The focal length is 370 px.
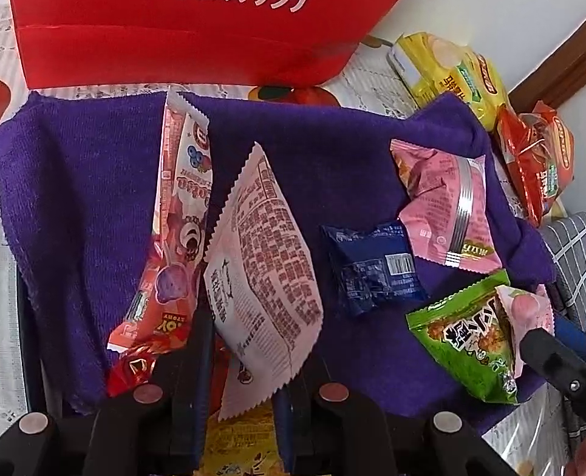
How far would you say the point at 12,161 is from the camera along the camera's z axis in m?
0.12

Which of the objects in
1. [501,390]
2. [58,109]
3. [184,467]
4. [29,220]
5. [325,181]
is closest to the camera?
[184,467]

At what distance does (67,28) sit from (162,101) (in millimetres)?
72

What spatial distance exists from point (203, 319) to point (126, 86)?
0.574ft

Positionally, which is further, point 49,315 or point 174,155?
point 174,155

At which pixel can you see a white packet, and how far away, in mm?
(266,273), 91 mm

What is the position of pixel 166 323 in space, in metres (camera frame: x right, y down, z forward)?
(-0.052, 0.036, 0.146)

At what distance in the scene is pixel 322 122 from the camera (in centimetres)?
21.6

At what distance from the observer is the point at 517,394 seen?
0.20 meters

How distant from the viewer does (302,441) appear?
2.77 inches

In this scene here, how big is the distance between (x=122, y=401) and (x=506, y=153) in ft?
1.34

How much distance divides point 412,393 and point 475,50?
1.496 feet

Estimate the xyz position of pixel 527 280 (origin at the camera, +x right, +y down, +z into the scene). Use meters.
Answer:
(0.183, 0.033, 0.247)

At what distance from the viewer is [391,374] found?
198mm

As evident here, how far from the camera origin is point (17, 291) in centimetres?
11.0

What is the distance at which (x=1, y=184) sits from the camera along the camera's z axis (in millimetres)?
121

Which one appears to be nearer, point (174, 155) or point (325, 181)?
point (174, 155)

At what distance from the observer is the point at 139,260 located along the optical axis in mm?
164

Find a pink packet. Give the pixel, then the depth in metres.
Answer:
(169, 231), 0.145 metres
